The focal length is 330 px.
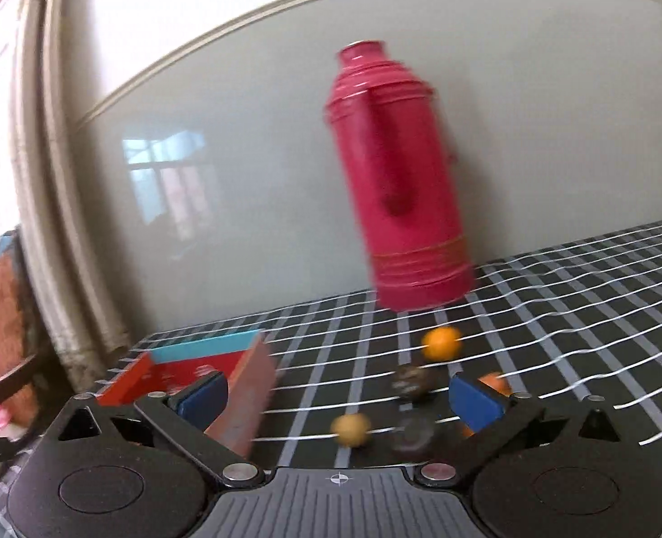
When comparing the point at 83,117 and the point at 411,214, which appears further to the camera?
the point at 83,117

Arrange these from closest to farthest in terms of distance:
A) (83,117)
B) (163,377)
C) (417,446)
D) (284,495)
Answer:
(284,495) < (417,446) < (163,377) < (83,117)

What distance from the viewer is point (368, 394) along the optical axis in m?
0.286

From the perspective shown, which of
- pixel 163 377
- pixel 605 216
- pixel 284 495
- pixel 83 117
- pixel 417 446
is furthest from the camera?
pixel 83 117

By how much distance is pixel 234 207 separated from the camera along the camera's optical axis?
585mm

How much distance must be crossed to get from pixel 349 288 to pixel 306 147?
252 mm

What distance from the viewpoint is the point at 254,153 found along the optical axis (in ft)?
1.820

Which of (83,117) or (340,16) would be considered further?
(83,117)

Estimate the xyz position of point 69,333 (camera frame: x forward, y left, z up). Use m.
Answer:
(0.547, 0.555, -0.124)

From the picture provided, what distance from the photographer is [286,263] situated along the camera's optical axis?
1.949 feet

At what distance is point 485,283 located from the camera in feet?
1.433

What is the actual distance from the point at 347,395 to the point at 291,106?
462 millimetres

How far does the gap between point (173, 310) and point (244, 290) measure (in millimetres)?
186

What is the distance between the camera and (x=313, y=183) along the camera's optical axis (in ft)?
1.807

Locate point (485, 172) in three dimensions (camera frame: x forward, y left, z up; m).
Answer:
(0.496, -0.251, 0.161)

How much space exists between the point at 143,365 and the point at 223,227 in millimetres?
312

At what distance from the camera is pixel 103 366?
59.0cm

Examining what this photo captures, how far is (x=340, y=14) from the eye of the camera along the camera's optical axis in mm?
467

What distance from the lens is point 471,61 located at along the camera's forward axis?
0.451 meters

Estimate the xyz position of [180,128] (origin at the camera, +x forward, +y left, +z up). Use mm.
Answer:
(565, 290, 275)

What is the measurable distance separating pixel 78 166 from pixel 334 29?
2.139 ft

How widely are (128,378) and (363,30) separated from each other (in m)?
0.619

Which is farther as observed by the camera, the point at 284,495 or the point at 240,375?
the point at 240,375
